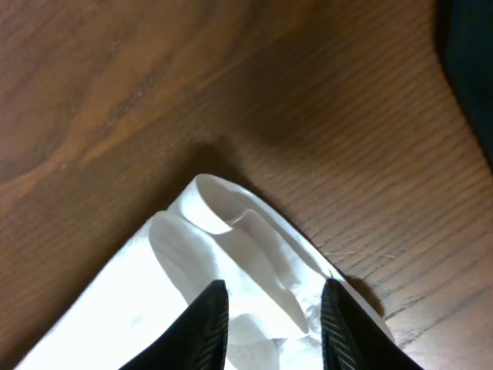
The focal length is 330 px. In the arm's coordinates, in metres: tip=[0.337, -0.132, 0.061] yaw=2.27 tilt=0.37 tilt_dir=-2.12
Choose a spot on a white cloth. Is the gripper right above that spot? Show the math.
White cloth: pixel (279, 286)
Where the gripper would land: (293, 242)
Offset right in the picture ≈ -0.006 m
Offset up in the picture ≈ -0.020 m
Picture right, in the arm's axes = (cos(yaw), sin(yaw)) = (cos(2.27), sin(2.27)) = (-0.644, 0.765)
Picture up, in the arm's axes = (-sin(yaw), cos(yaw)) = (-0.765, -0.644)
Move = offset right × picture right + offset up × picture up = -0.006 × (-0.644, 0.765) + (-0.020) × (-0.765, -0.644) = (0.019, 0.008) m
New position = tip + move = (0.337, -0.132) + (0.019, 0.008) = (0.356, -0.124) m
Distance to move = √(0.019² + 0.008²) = 0.021 m
Lined up (within 0.02 m)? 0.021 ≥ 0.02, so no
